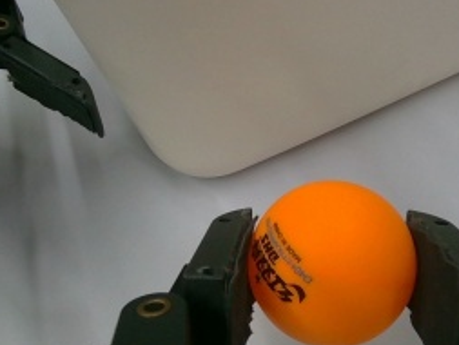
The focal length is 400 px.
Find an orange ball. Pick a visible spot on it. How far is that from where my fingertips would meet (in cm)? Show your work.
Where the fingertips would meet: pixel (320, 233), depth ≈ 11.2 cm
Orange ball: pixel (331, 260), depth ≈ 6.6 cm
Forward = object depth − fingertip depth = 6.6 − 11.2 = -4.6 cm
Right of the fingertips ≈ -0.2 cm
Down from the fingertips ≈ 0.2 cm
Total distance = √(forward² + right² + down²) = √((-4.6)² + (-0.2)² + 0.2²) = 4.6 cm
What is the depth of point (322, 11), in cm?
13.7
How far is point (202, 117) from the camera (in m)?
0.154
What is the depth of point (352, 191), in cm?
7.5
